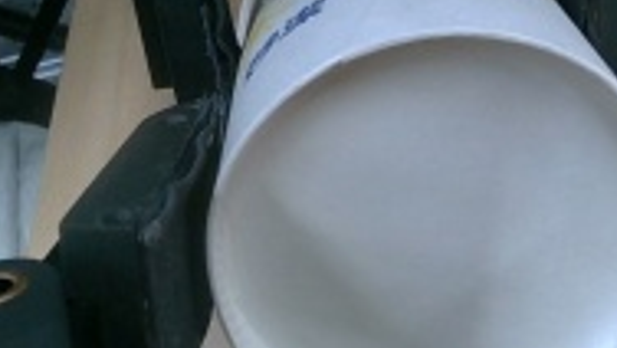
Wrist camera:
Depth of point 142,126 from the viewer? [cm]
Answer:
9.0 centimetres
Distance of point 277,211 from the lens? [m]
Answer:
0.076 metres
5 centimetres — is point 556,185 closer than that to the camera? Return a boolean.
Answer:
false
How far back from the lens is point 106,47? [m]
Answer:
0.314 metres
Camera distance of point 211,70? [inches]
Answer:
4.6 inches
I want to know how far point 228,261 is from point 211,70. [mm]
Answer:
47 millimetres
